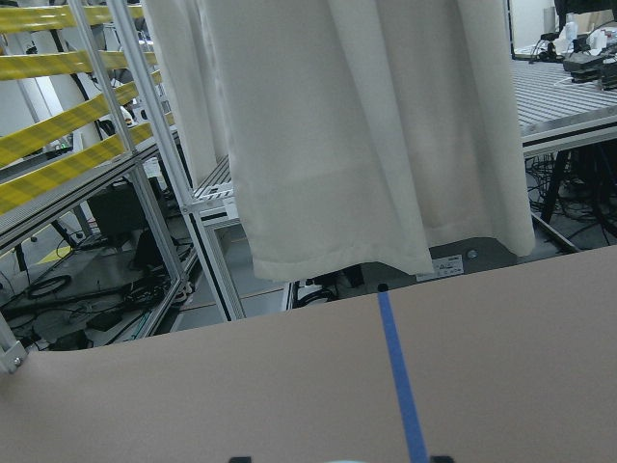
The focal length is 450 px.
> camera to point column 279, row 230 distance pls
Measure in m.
Approx. 1.006 m.
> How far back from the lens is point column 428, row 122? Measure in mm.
Approx. 924 mm.
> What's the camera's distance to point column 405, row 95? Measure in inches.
Approx. 35.3 in.
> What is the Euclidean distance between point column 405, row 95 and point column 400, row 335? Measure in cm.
Approx. 64.9 cm.
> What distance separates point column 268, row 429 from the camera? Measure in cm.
Approx. 31.1 cm.
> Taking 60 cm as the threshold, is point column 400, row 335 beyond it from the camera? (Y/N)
N.
